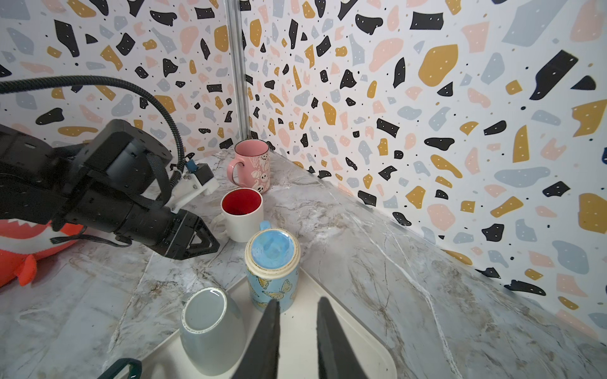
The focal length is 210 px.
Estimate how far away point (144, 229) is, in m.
0.289
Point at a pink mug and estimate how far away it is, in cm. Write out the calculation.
Pixel: (251, 161)
Edges: (235, 158), (269, 169)
Size in the image = √((269 - 235)² + (169 - 158)²) = 36 px
Physical size ≈ 9.0 cm
Depth = focal length × physical size / size in the image = 210 × 9.0 / 36 = 52.5 cm
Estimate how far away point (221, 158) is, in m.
0.715
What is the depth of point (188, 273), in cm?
40.4
